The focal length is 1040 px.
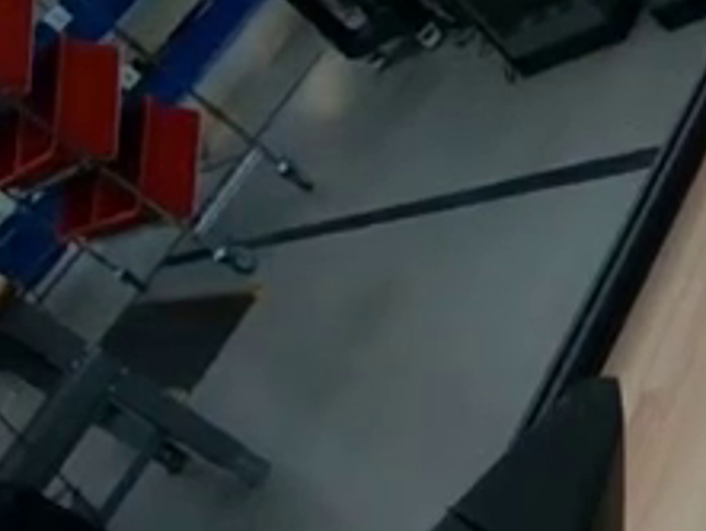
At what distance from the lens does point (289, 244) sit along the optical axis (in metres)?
3.997

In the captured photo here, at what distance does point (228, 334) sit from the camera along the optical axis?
385.4 centimetres

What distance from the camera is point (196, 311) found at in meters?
4.282

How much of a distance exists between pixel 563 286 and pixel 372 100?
7.527 feet

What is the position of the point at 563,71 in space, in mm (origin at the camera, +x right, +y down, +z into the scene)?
(647, -596, 3122)

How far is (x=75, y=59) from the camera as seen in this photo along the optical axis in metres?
3.847

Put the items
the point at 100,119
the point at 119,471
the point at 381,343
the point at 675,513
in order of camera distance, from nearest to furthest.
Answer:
the point at 675,513, the point at 381,343, the point at 119,471, the point at 100,119

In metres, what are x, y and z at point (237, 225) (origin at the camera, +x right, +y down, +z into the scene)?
(-0.466, -0.173, 4.653)

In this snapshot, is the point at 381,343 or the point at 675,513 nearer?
the point at 675,513

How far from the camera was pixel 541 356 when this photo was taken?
7.267ft

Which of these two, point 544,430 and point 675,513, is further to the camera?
point 675,513

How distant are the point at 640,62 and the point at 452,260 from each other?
2.501 feet

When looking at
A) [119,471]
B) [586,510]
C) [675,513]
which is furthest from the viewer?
[119,471]

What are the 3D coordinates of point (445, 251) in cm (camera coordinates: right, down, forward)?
(26.7, -4.1, 293.1)

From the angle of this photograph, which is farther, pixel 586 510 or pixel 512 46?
pixel 512 46

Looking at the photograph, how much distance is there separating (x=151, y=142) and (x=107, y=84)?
246mm

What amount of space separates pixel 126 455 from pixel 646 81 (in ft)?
6.049

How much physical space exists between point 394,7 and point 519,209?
67.42 inches

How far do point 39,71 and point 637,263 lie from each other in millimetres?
3576

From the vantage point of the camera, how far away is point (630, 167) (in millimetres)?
2434

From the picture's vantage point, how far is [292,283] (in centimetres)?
370.2

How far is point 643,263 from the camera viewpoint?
1.893 feet

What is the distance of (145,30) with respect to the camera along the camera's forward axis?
497.3cm
